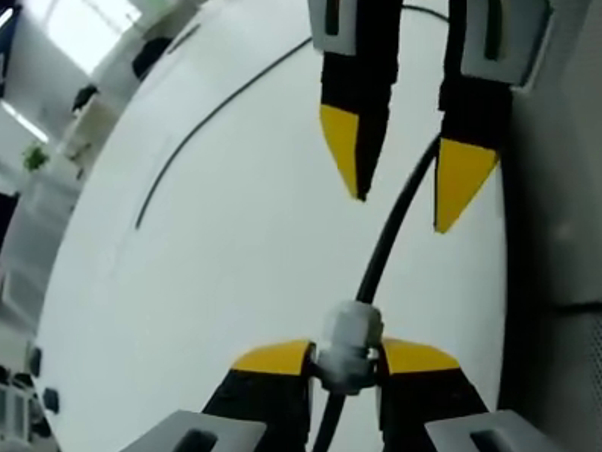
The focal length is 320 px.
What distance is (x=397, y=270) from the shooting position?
0.749ft

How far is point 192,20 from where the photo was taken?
121.4 centimetres

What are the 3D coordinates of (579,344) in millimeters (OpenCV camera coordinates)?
(157, 76, 126)

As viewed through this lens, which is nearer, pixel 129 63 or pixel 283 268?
pixel 283 268

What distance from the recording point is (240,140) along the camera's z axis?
1.400 ft

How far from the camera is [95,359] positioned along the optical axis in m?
0.438

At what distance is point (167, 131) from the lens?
24.42 inches

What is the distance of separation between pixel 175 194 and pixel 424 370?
1.511 feet

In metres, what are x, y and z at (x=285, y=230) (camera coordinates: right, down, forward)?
(-0.015, 0.004, 0.308)

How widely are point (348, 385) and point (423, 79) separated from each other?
30.2 cm

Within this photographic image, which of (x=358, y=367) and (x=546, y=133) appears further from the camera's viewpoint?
(x=546, y=133)

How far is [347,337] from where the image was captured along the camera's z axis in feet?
0.322

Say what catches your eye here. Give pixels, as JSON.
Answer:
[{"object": "white cable gland", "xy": [348, 344]}]

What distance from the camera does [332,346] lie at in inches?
3.85

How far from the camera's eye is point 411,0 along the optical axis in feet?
1.201

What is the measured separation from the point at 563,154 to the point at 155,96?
3.199 feet

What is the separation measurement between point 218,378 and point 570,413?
0.286m

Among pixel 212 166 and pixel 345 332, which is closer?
pixel 345 332
